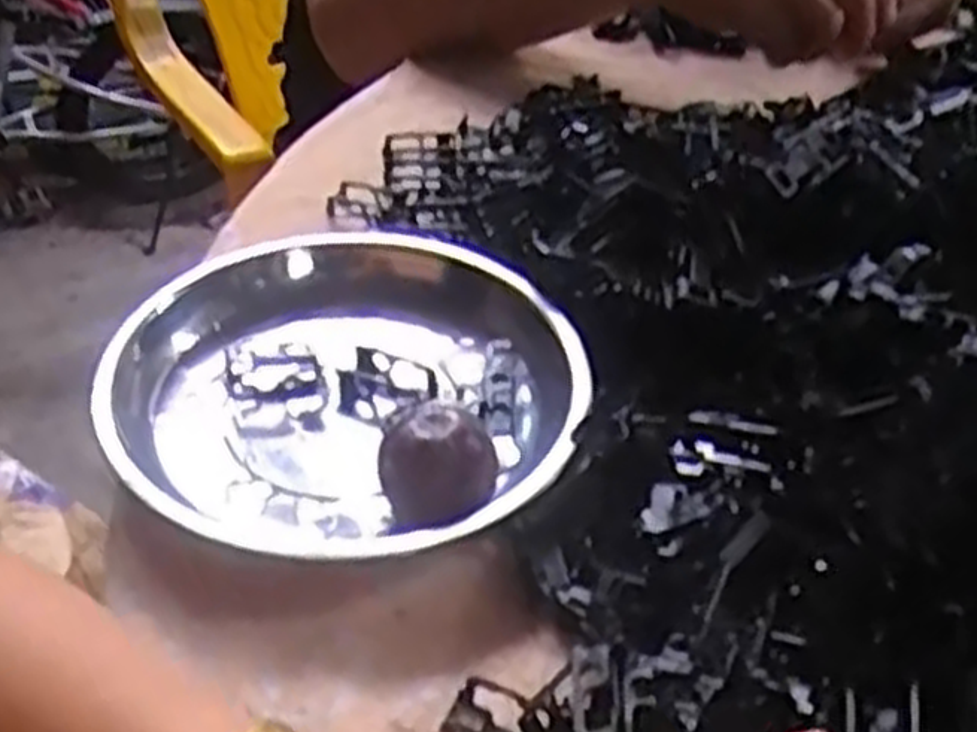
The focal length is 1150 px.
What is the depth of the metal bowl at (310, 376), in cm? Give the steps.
Endpoints: (89, 395), (593, 395)
True span ≈ 20.2 cm
Span in pixels = 593 - 89 = 504 px
Depth = focal length * true span / span in pixels = 1150 * 20.2 / 504 = 46.1 cm
